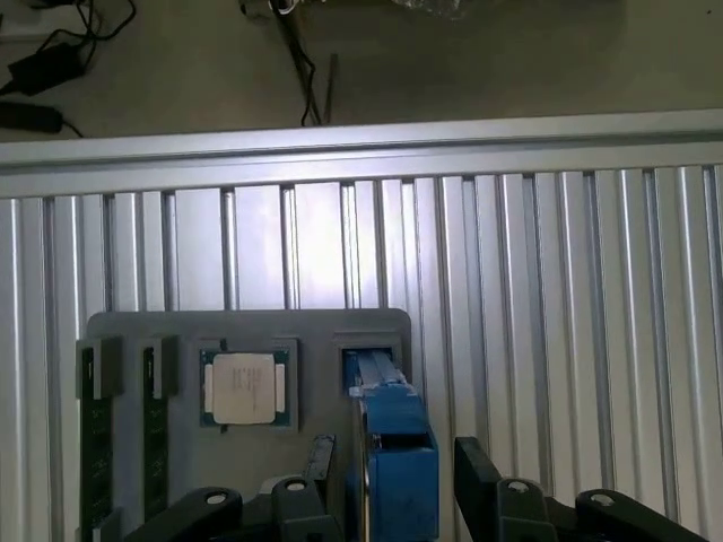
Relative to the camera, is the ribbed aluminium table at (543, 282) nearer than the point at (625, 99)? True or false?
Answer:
True
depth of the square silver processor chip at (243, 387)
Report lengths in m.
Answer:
0.264 m, roughly.
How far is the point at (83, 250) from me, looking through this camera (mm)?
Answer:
Estimated at 290 mm.
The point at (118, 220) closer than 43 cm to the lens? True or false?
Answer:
True
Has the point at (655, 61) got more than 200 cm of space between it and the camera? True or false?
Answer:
False
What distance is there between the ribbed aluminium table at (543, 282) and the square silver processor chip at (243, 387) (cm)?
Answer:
Roughly 20.1 cm in a straight line.
